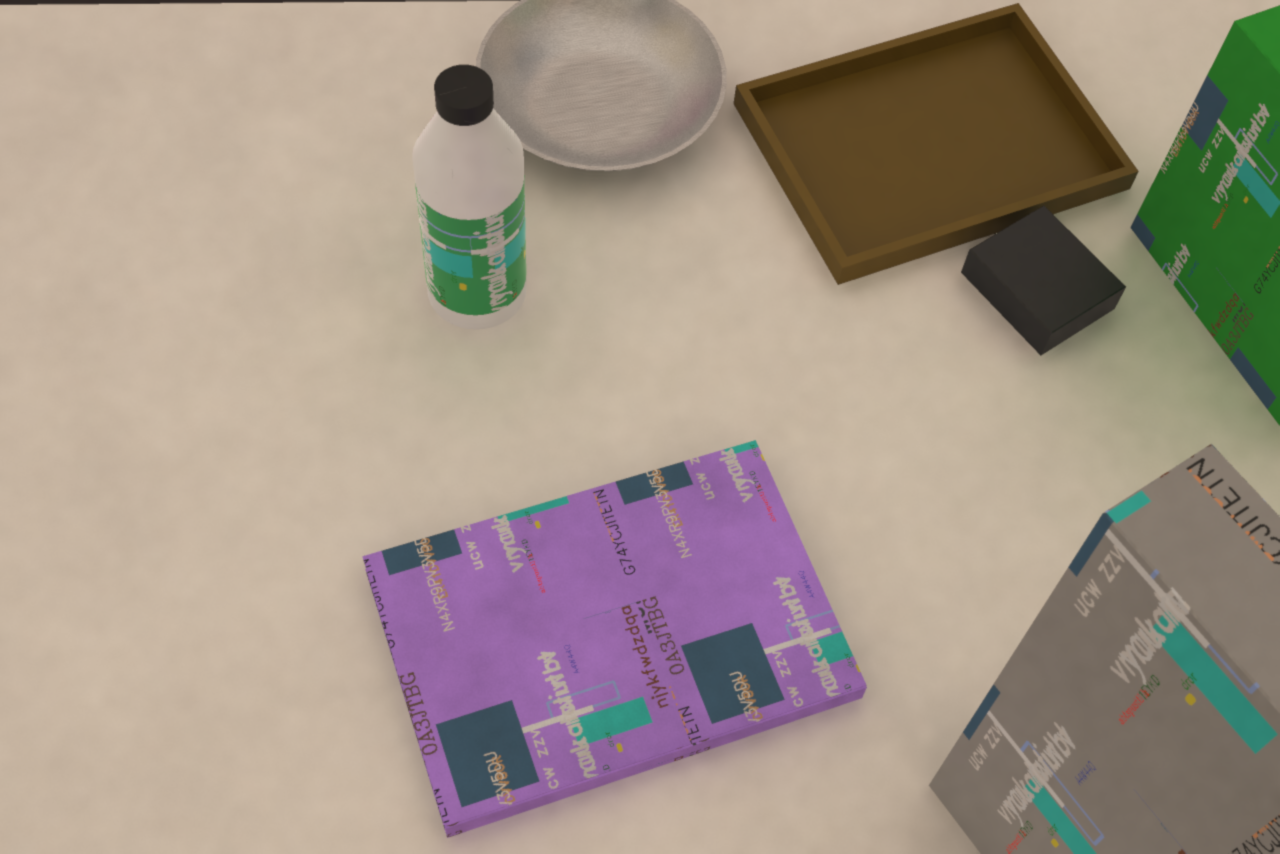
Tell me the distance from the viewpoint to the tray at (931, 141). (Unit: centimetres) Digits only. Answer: 106
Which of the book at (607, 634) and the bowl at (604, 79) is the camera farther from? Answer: bowl
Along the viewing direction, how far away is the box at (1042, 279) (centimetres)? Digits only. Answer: 98
